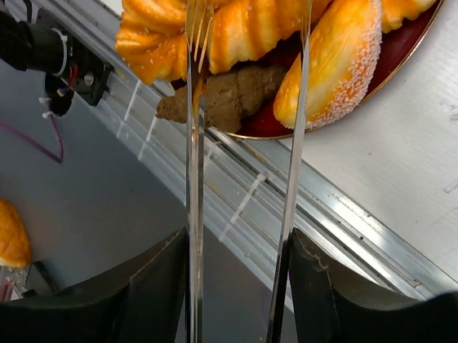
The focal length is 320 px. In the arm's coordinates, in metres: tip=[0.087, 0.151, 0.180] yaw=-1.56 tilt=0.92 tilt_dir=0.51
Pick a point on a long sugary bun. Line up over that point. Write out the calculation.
Long sugary bun: pixel (335, 62)
Spot straight below the gripper: (347, 196)
Error right in the picture ≈ 0.009 m (as if seen from straight overhead; perspective puts the point's pixel left of the landing spot)
Error up in the picture ≈ 0.100 m
Picture right, in the arm's axes = (cos(yaw), sin(yaw)) = (cos(-1.56), sin(-1.56)) = (0.011, -1.000)
Picture up, in the arm's axes = (-sin(yaw), cos(yaw)) = (1.000, 0.011)
Move = error right * picture right + error up * picture up = 0.009 * (0.011, -1.000) + 0.100 * (1.000, 0.011) = (0.100, -0.008) m
Target = tip + move = (0.087, 0.151) + (0.100, -0.008) = (0.187, 0.143) m
Length of the move = sqrt(0.100^2 + (-0.008)^2) = 0.100 m
Lined up already (within 0.02 m)? 0.100 >= 0.02, so no
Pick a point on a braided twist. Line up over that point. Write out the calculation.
Braided twist: pixel (237, 21)
Spot straight below the gripper: (347, 196)
Error right in the picture ≈ -0.067 m
Error up in the picture ≈ 0.140 m
Picture right, in the arm's axes = (cos(yaw), sin(yaw)) = (cos(-1.56), sin(-1.56)) = (0.011, -1.000)
Picture up, in the arm's axes = (-sin(yaw), cos(yaw)) = (1.000, 0.011)
Move = error right * picture right + error up * picture up = -0.067 * (0.011, -1.000) + 0.140 * (1.000, 0.011) = (0.139, 0.069) m
Target = tip + move = (0.087, 0.151) + (0.139, 0.069) = (0.226, 0.220) m
Length of the move = sqrt(0.139^2 + 0.069^2) = 0.155 m
Lined up already (within 0.02 m)? 0.155 >= 0.02, so no
